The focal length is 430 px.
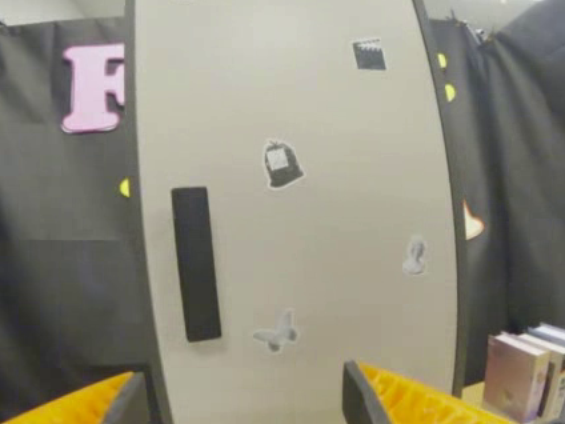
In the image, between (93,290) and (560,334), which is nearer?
(560,334)

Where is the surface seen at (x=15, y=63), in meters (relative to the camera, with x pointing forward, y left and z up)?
(1.126, 0.883, 0.536)

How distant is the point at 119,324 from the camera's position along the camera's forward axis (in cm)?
106.7

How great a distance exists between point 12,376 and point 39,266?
40.1 centimetres

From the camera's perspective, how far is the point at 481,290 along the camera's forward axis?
4.317ft

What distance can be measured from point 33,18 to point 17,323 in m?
2.280

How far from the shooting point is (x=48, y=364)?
1004 mm

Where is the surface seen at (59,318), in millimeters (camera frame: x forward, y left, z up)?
(1030, 597, -355)

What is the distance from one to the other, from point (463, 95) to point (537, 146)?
39.2 cm

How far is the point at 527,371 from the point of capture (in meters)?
0.583

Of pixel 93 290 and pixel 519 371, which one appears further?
pixel 93 290

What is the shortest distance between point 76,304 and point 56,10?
269.5 cm

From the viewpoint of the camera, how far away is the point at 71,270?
106.4cm

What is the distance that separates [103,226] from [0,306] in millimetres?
414

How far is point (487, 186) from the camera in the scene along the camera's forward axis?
1.407 m

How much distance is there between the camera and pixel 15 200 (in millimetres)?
1051

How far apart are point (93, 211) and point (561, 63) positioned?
1.650 metres

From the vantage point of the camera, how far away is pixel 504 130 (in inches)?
54.62

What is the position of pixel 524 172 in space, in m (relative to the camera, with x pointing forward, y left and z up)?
(1.302, -0.840, 0.119)

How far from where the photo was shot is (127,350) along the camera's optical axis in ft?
3.477

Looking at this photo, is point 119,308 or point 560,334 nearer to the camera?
point 560,334
